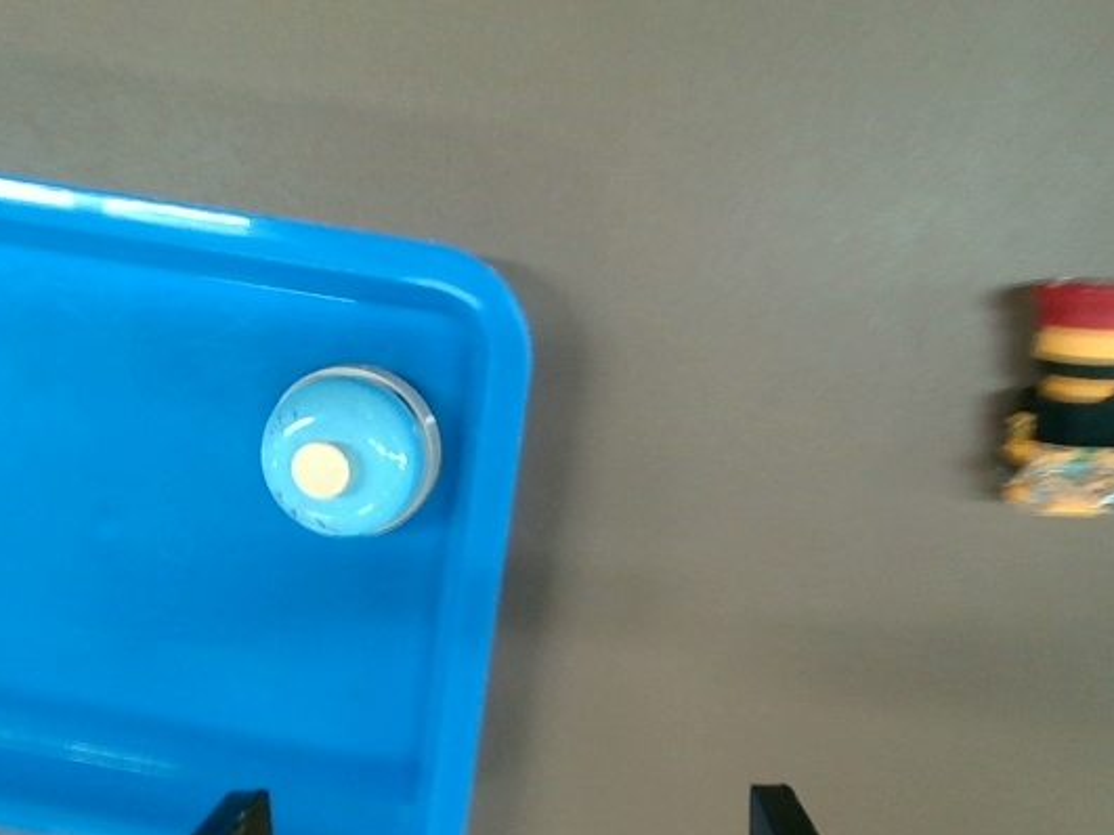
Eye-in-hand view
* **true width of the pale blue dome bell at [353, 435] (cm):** 6
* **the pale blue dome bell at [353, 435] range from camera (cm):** 28
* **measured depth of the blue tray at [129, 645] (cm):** 34
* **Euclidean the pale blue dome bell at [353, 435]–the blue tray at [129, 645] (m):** 0.16
